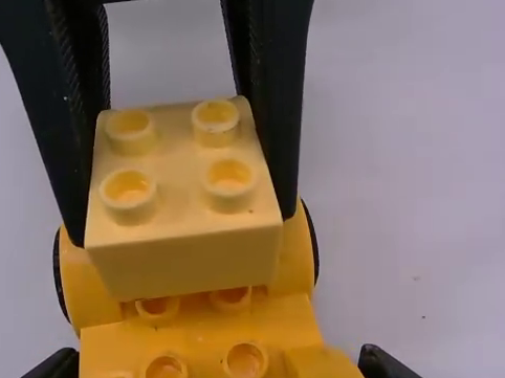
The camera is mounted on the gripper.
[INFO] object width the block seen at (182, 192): 3 centimetres
